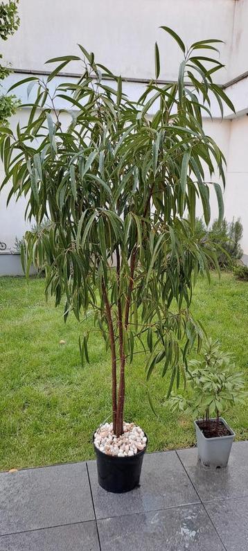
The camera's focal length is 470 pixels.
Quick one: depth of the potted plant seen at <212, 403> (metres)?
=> Around 2.20 m
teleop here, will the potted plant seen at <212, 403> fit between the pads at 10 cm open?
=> No
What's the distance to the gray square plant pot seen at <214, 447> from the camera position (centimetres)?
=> Around 227 cm
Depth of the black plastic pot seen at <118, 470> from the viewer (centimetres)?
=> Around 212 cm
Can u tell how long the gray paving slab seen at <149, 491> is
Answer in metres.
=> Around 0.45 m
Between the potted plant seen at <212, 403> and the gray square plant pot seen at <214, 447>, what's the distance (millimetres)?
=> Around 243 mm
